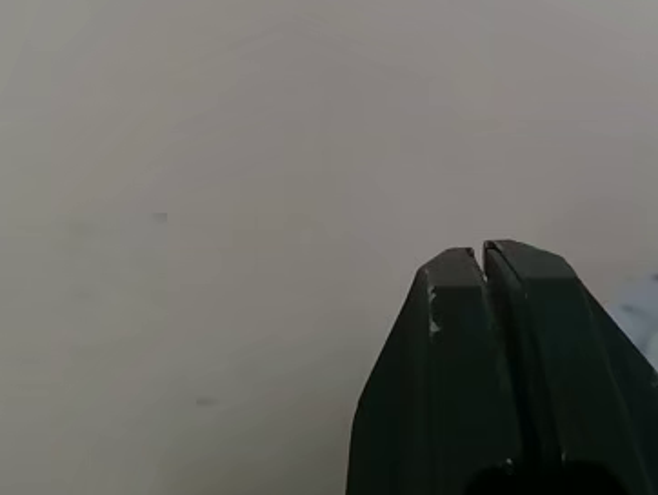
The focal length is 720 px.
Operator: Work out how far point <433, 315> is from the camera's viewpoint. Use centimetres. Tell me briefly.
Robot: Measured from the camera, point <433, 315> is 7.5 centimetres away.
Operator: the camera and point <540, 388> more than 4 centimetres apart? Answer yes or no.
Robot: yes
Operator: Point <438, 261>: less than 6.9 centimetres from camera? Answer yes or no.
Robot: no
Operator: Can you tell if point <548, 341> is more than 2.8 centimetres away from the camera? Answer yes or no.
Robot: yes
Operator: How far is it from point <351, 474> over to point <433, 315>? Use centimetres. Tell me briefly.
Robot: As the crow flies, point <351, 474> to point <433, 315> is 1.8 centimetres.
